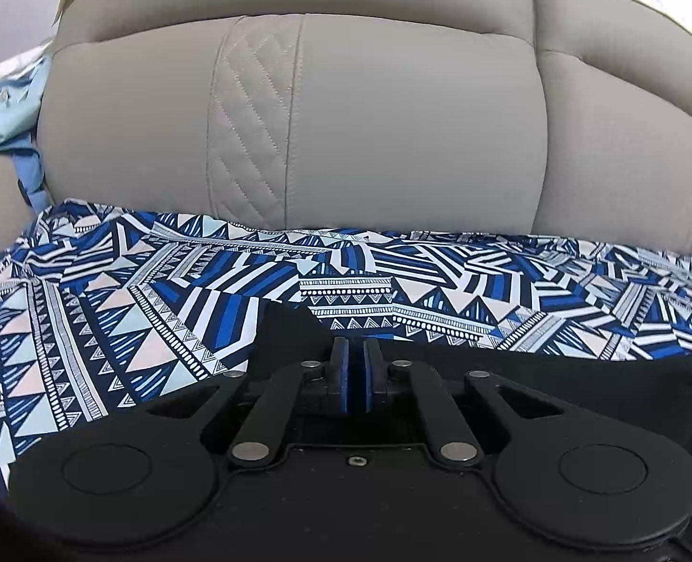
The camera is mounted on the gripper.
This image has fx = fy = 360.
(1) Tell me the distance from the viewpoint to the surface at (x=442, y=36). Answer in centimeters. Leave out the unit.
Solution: 32.0
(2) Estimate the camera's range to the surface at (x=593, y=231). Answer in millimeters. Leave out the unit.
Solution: 372
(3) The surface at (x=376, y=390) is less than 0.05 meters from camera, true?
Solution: no
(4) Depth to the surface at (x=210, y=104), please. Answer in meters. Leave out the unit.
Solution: 0.322
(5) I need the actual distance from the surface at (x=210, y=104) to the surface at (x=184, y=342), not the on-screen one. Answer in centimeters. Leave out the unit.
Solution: 25.3
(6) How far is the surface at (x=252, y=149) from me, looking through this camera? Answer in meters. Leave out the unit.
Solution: 0.337
